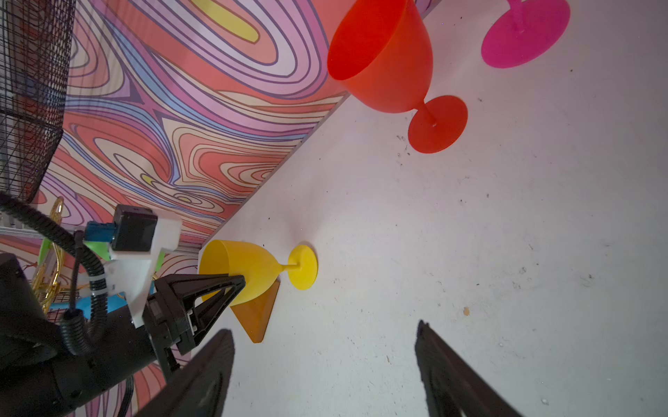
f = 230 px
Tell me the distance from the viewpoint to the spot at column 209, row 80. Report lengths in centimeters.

approx. 43.5 centimeters

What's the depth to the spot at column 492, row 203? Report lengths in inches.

approx. 9.7 inches

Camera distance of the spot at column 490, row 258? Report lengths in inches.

approx. 9.3 inches

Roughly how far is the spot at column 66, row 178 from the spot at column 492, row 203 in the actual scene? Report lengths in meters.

approx. 0.852 meters

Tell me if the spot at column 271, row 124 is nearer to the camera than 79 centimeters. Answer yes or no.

yes

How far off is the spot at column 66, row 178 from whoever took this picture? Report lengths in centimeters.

approx. 56.0 centimeters

